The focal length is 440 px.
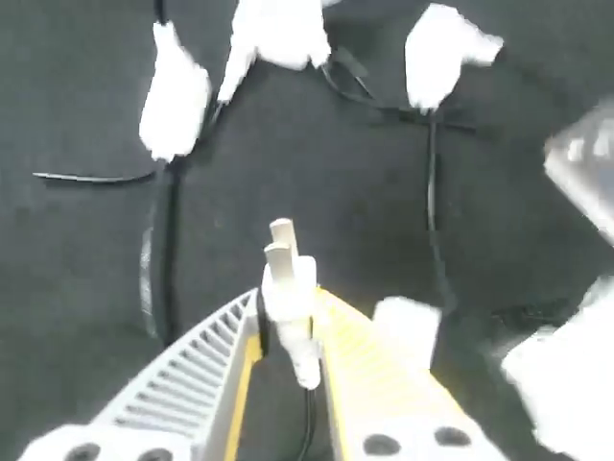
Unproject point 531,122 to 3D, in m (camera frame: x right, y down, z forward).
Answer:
(0.155, -0.068, 0.289)

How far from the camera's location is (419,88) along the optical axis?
0.283 metres

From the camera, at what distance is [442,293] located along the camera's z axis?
26.1 centimetres

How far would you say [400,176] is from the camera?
274 mm

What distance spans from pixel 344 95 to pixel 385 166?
0.175 ft

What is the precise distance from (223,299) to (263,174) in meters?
0.078

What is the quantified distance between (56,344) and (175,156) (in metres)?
0.122

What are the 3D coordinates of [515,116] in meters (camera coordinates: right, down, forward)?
(0.144, -0.071, 0.289)

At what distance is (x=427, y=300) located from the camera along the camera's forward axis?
0.260 metres

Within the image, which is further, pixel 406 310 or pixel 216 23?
pixel 216 23

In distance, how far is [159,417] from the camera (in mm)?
79

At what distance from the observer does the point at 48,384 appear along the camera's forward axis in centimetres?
23.1

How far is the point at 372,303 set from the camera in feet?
0.840

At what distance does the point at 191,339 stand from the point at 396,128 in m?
0.218

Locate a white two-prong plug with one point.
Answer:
(286,279)

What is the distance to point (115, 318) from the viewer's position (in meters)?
0.241

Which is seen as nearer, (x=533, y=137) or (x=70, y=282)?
(x=70, y=282)

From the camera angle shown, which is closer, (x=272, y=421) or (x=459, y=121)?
(x=272, y=421)
